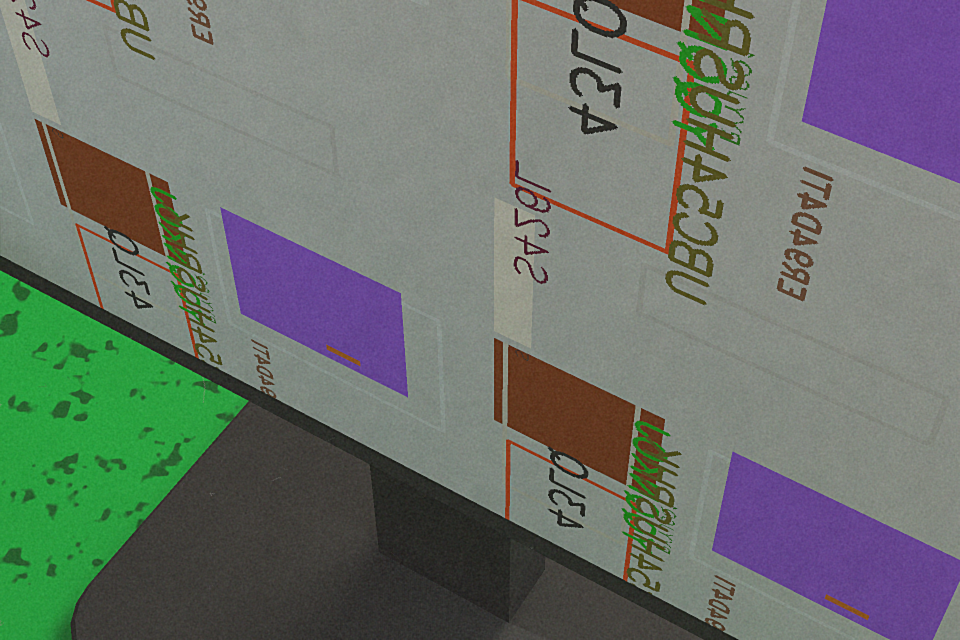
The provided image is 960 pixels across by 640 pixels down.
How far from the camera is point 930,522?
0.368 meters

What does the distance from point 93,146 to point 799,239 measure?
22.6cm

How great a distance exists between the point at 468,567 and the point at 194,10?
23.2cm

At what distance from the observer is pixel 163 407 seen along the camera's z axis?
0.625 meters

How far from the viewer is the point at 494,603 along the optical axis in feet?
1.799

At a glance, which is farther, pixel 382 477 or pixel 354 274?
pixel 382 477

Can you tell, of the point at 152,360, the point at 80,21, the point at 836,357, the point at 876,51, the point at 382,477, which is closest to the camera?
the point at 876,51

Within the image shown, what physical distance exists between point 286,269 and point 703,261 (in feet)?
0.476

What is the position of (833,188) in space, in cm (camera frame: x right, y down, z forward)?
(7.0, -2.6, 31.2)

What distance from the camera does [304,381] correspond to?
490 millimetres

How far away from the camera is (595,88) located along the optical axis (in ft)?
1.079

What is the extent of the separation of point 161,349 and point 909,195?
11.78 inches

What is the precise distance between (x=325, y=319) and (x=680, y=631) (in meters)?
0.184

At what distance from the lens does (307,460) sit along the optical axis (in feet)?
1.958

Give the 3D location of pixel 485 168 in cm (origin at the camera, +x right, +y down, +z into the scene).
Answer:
(0.1, -3.5, 36.7)

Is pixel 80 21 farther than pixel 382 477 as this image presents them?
No

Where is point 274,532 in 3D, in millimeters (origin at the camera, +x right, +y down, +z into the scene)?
(-75, 78, 577)

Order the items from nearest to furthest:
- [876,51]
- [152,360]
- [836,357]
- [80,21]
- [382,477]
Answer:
[876,51], [836,357], [80,21], [382,477], [152,360]

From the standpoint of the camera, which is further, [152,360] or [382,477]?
[152,360]

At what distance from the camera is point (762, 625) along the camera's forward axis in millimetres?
441

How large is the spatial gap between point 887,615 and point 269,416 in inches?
11.03

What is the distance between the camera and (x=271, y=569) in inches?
22.32

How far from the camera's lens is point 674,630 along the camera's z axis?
0.551 metres
